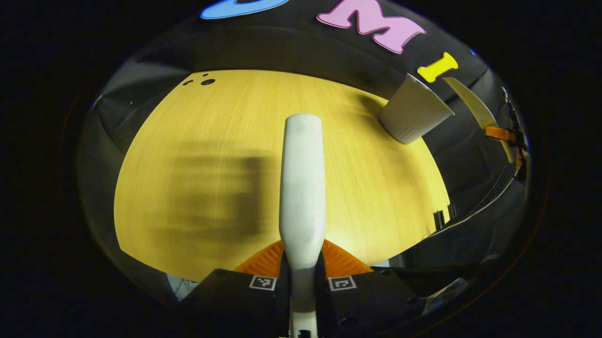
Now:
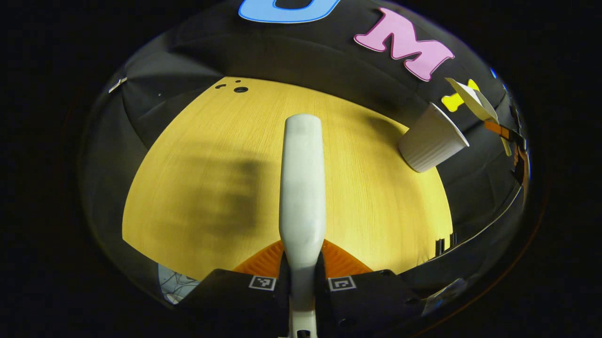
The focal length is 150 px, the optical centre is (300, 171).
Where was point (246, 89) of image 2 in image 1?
[213, 81]
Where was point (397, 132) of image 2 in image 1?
[377, 106]
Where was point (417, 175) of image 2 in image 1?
[403, 147]
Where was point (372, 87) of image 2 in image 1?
[344, 63]
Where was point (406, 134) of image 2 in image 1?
[386, 107]
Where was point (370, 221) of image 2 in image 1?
[358, 200]
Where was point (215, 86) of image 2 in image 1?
[183, 83]
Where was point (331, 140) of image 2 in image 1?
hidden
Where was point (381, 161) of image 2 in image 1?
[362, 135]
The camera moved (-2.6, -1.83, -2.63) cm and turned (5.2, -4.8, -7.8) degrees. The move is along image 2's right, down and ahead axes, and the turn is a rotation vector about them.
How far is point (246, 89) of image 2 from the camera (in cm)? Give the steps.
Same point in image 1: (213, 81)
Lens distortion: too large to triangulate
Depth by eye ≈ 47.3 cm
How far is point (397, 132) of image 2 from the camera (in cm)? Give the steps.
Same point in image 1: (377, 106)
Lens distortion: too large to triangulate
Depth by eye ≈ 54.7 cm
